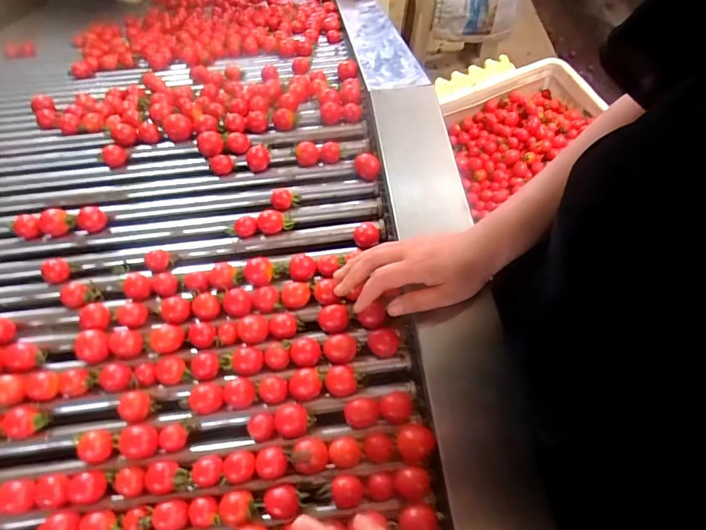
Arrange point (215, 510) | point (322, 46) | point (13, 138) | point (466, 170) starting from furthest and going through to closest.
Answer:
point (466, 170) → point (322, 46) → point (13, 138) → point (215, 510)

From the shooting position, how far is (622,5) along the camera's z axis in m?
1.774

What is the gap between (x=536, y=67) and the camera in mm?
1031

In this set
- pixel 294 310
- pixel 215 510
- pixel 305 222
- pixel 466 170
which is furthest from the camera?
pixel 466 170

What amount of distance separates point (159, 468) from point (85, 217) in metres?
0.293

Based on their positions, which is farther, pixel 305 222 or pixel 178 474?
pixel 305 222

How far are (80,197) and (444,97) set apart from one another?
0.749 m

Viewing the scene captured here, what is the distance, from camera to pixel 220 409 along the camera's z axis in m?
0.432

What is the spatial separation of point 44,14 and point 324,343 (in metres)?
1.268

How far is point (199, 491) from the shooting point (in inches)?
15.88

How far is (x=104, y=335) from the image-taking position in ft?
1.471

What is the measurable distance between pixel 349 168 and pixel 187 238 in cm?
21.3

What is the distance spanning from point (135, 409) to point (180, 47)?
2.203 feet

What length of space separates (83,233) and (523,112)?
0.909 m

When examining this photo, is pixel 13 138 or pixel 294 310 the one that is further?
pixel 13 138

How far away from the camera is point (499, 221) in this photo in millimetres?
421

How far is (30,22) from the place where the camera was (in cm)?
112.4

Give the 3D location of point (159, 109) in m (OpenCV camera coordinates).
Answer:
(-0.254, -0.204, 0.594)

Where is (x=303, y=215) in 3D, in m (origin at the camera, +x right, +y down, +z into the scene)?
(-0.059, -0.059, 0.530)

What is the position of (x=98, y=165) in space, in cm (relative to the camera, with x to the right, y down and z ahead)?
(-32.1, -12.5, 57.2)

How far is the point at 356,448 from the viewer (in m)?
0.403

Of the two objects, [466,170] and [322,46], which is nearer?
[322,46]

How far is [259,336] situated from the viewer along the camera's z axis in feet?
1.487
